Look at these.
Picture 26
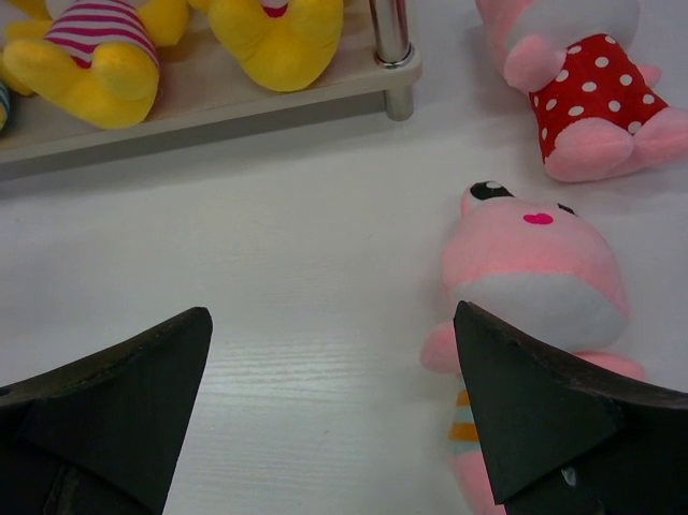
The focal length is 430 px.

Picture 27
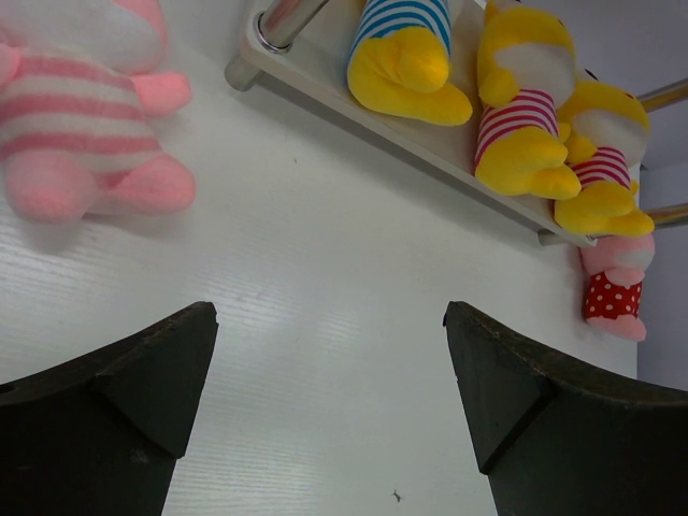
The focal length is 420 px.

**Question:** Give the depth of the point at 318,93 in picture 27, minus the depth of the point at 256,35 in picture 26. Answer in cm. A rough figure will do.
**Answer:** 4 centimetres

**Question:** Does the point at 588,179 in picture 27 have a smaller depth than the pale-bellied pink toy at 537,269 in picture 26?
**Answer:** no

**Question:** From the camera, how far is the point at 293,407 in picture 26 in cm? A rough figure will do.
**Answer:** 31 centimetres

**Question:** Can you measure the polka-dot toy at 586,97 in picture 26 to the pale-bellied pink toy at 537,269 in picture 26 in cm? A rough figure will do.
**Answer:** 14 centimetres

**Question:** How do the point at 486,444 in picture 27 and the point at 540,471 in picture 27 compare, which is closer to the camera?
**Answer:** the point at 540,471 in picture 27

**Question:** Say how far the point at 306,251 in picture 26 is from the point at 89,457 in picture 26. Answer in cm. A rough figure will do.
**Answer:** 27 centimetres

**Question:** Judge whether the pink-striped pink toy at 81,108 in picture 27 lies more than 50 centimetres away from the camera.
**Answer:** no

